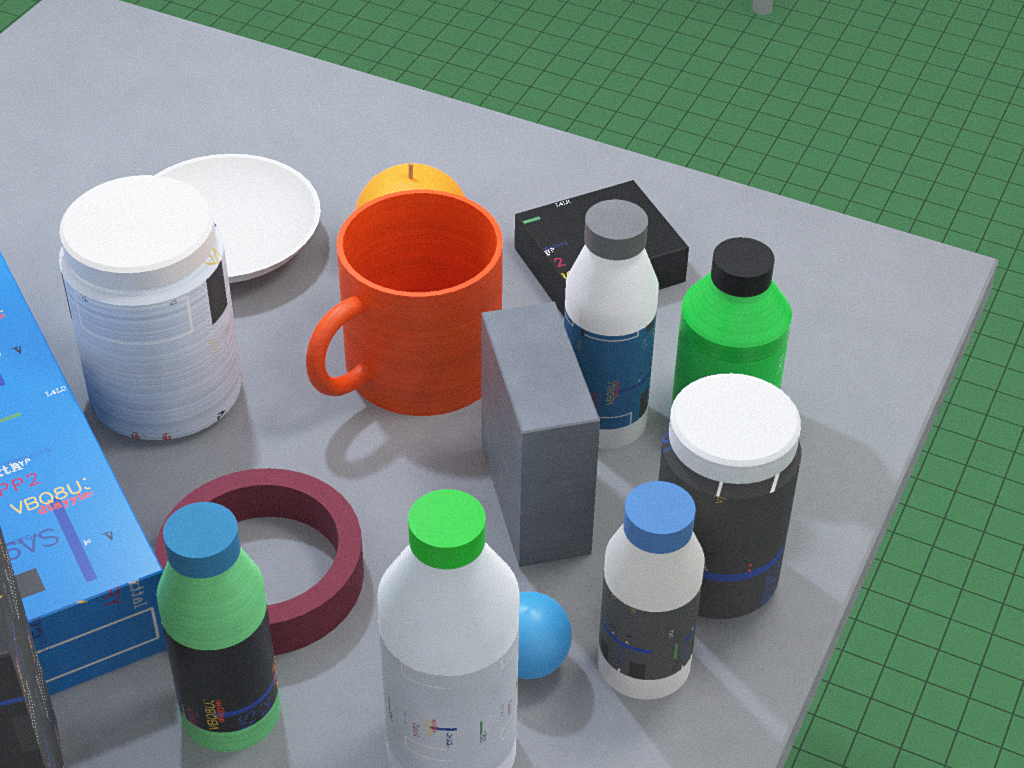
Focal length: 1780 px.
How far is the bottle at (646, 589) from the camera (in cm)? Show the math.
True size ≈ 4.2 cm
Edges: (603, 584), (699, 596)
Size in pixels = √((699 - 603)² + (596 - 584)²) = 97 px
Depth = focal length · true size / size in pixels = 1780 · 4.2 / 97 = 77.1 cm
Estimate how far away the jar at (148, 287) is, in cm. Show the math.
True size ≈ 13.6 cm
Edges: (126, 177), (178, 437)
Size in pixels = √((178 - 126)² + (437 - 177)²) = 265 px
Depth = focal length · true size / size in pixels = 1780 · 13.6 / 265 = 91.4 cm
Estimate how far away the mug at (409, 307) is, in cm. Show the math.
True size ≈ 11.9 cm
Edges: (385, 409), (437, 191)
Size in pixels = √((437 - 385)² + (409 - 191)²) = 224 px
Depth = focal length · true size / size in pixels = 1780 · 11.9 / 224 = 94.6 cm
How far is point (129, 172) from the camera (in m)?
1.094
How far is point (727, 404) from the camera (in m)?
0.799
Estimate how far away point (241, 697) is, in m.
0.772
